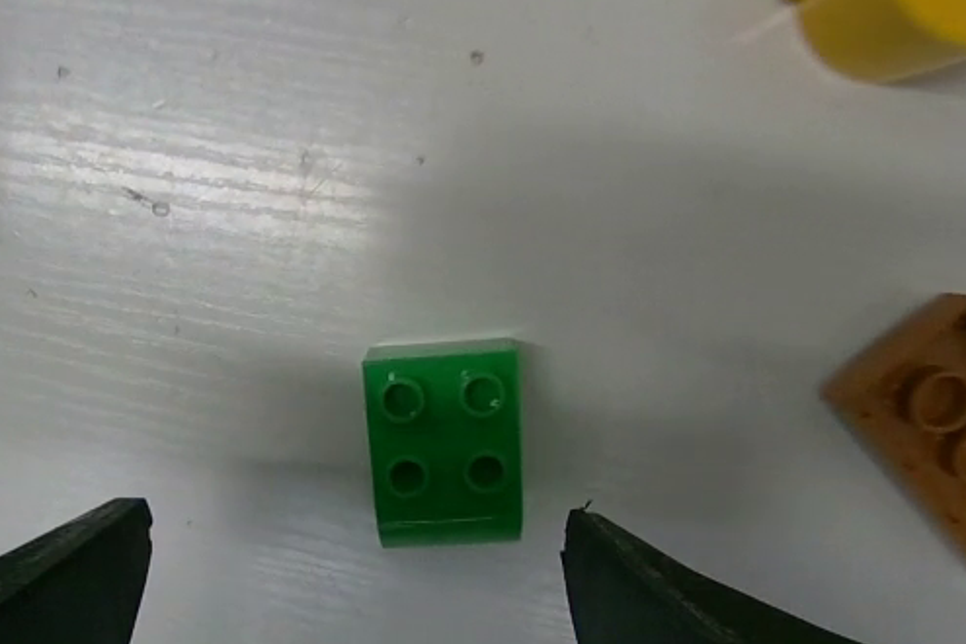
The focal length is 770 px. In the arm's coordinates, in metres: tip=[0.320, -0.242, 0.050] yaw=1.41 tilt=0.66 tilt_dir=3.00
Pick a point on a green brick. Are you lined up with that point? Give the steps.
Green brick: at (442, 401)
Going straight down, the gripper lands at: (360, 478)
Offset right in the image ≈ 0.018 m
Offset up in the image ≈ 0.022 m
Image right, in the arm's axes = (cos(yaw), sin(yaw)) = (cos(1.41), sin(1.41)) = (0.160, 0.987)
Image up, in the arm's axes = (-sin(yaw), cos(yaw)) = (-0.987, 0.160)
Move = offset right × image right + offset up × image up = 0.018 × (0.160, 0.987) + 0.022 × (-0.987, 0.160) = (-0.019, 0.021) m
Goal = tip + move = (0.320, -0.242) + (-0.019, 0.021) = (0.301, -0.221) m
Length of the move = √((-0.019)² + 0.021²) = 0.028 m
Lined up (within 0.02 m)? 0.028 ≥ 0.02, so no
